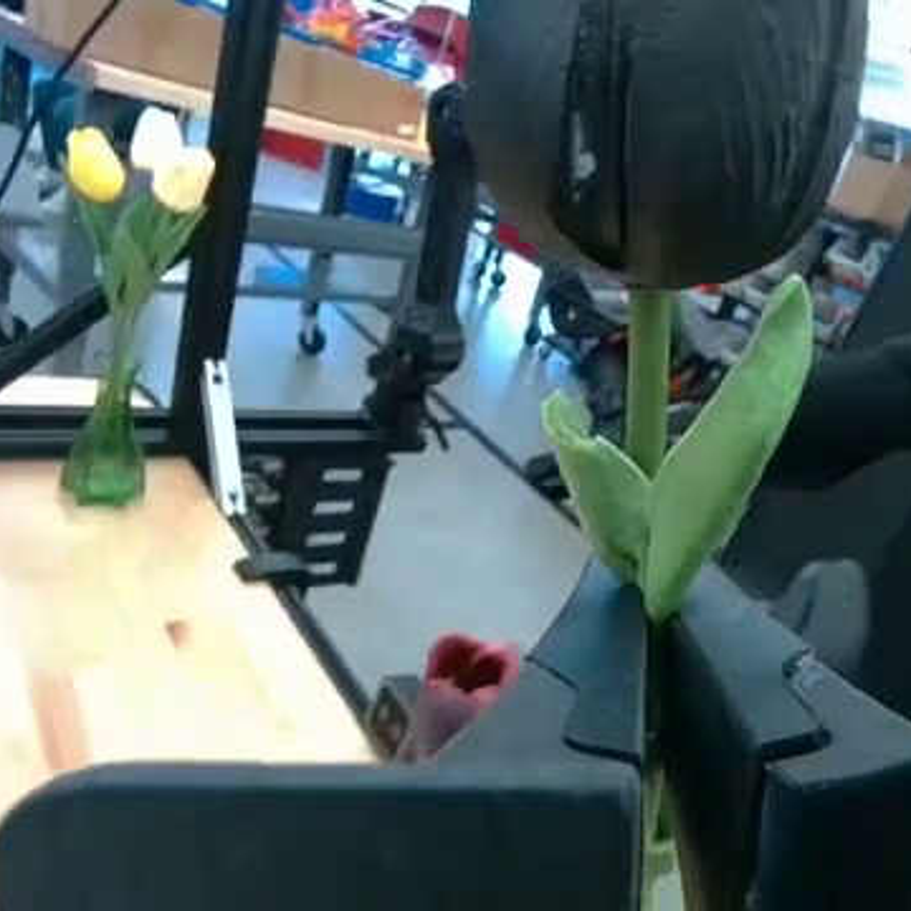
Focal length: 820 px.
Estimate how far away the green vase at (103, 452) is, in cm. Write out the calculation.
True size ≈ 11.4 cm
Endpoints: (103, 375), (103, 504)
Size in pixels = 504 − 375 = 129 px
Distance = focal length × true size / size in pixels = 820 × 11.4 / 129 = 72.5 cm
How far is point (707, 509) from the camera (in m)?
0.09
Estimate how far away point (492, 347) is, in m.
4.67
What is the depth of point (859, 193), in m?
3.32
